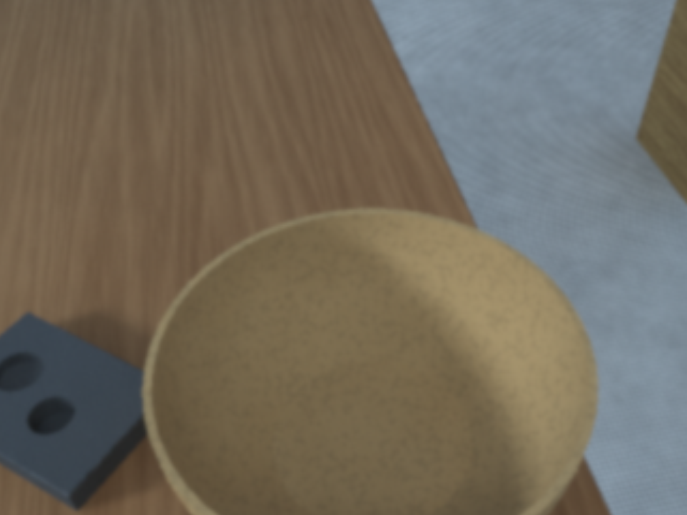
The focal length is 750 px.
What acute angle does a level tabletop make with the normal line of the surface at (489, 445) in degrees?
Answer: 59°
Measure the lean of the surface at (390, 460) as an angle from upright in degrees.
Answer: 90°
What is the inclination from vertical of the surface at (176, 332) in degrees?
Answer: 6°
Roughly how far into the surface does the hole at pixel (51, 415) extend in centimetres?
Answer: 1 centimetre
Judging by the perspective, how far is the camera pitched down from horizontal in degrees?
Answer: 44°
